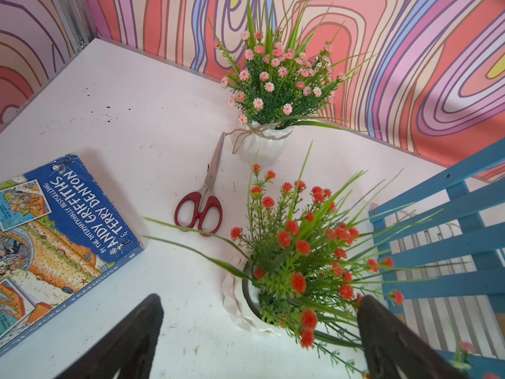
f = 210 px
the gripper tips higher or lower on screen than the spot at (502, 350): higher
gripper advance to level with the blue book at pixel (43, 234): 0.108 metres
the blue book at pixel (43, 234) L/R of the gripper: left
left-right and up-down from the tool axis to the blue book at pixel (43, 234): left by 0.217 metres, then down by 0.050 metres
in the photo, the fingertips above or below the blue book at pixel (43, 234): below
